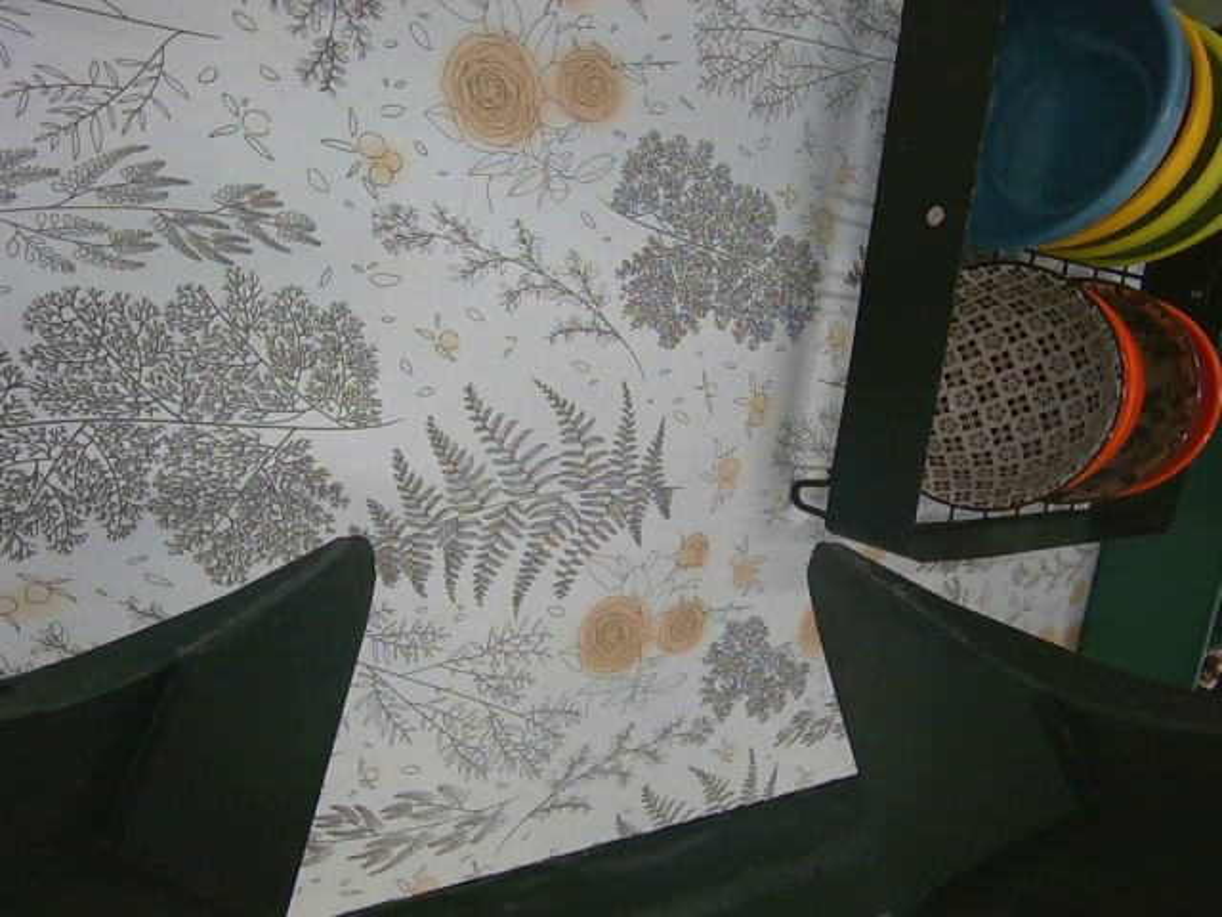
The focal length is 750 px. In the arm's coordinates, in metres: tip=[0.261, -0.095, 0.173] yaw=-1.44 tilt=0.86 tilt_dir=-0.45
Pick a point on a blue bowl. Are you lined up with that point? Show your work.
Blue bowl: at (1093, 75)
Where the gripper would land if it went straight down: (368, 446)
Offset right in the picture ≈ 0.304 m
Offset up in the picture ≈ 0.157 m
Picture right, in the arm's axes = (cos(yaw), sin(yaw)) = (cos(-1.44), sin(-1.44)) = (0.130, -0.991)
Picture up, in the arm's axes = (-sin(yaw), cos(yaw)) = (0.991, 0.130)
Move = offset right · picture right + offset up · picture up = 0.304 · (0.130, -0.991) + 0.157 · (0.991, 0.130) = (0.195, -0.281) m
Target = tip + move = (0.261, -0.095) + (0.195, -0.281) = (0.456, -0.376) m
Distance to move = √(0.195² + (-0.281)²) = 0.342 m
Lined up (within 0.02 m)? 0.342 ≥ 0.02, so no
